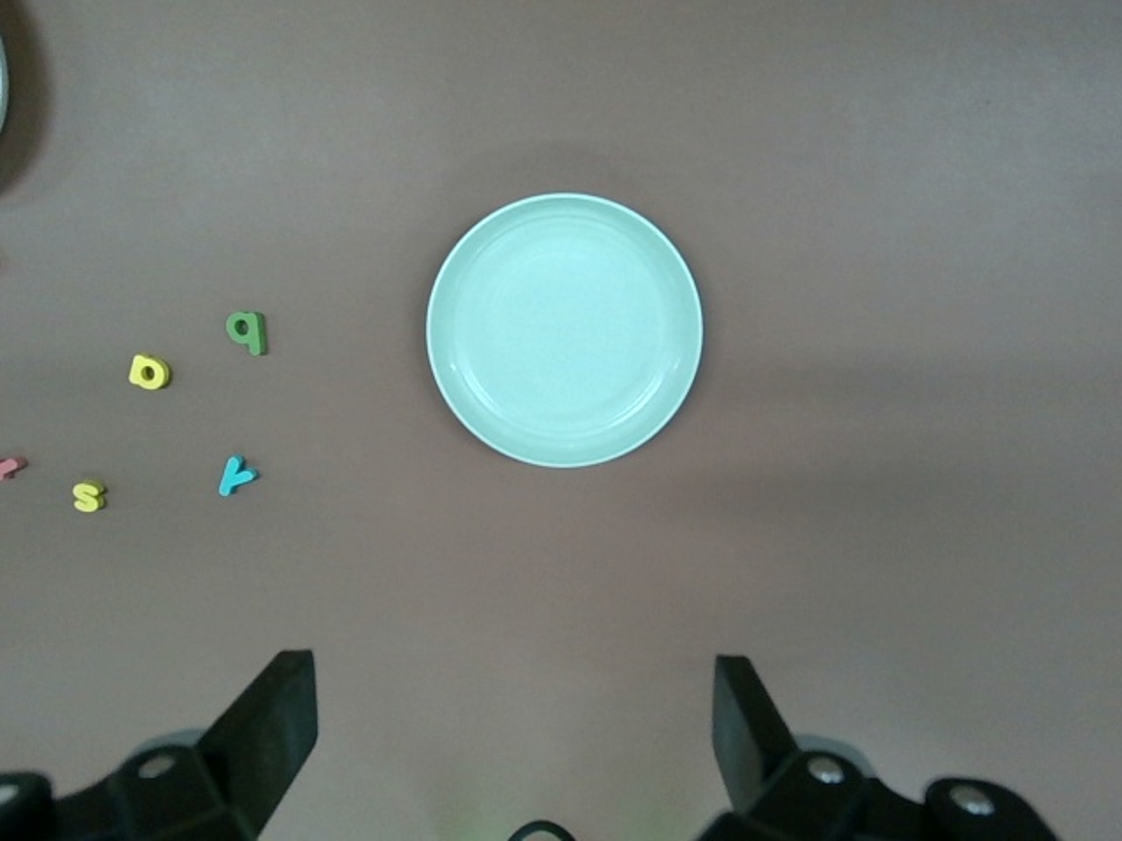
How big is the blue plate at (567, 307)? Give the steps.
True span: about 19.7 cm
Edges: (428, 331), (702, 331)
Span in the image = 702 - 428 = 274 px
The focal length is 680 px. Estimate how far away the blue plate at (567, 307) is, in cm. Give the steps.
Depth = focal length * true span / span in the image = 680 * 19.7 / 274 = 48.9 cm
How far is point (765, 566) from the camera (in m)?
0.56
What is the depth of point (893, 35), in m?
0.46
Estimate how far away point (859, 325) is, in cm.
50.8
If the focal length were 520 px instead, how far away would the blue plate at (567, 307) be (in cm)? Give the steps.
Depth = focal length * true span / span in the image = 520 * 19.7 / 274 = 37.4 cm
